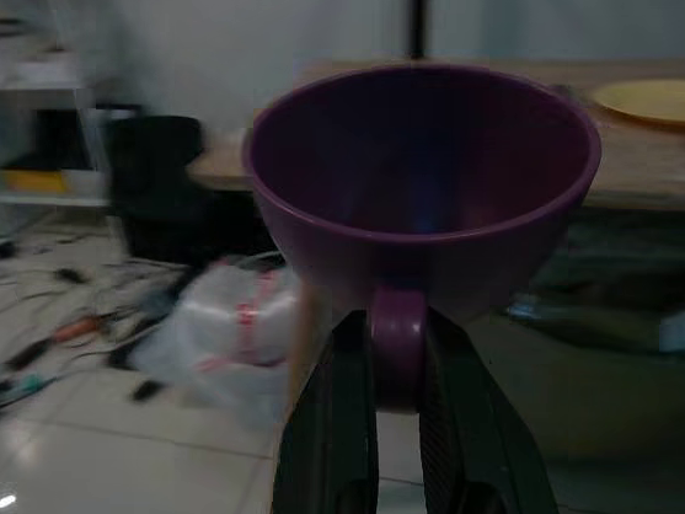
**checking depth order, the point at [363, 151] or the point at [74, 338] nearer the camera?**
The point at [363, 151]

**Tell me which of the point at [458, 283] and the point at [625, 273] is more distant from the lens.**
The point at [625, 273]

**farther from camera: the point at [669, 161] than the point at [145, 308]? Write 1 for yes and 0 for no.**
0

**What is the depth value of the point at [517, 225]?**
Roughly 0.099 meters

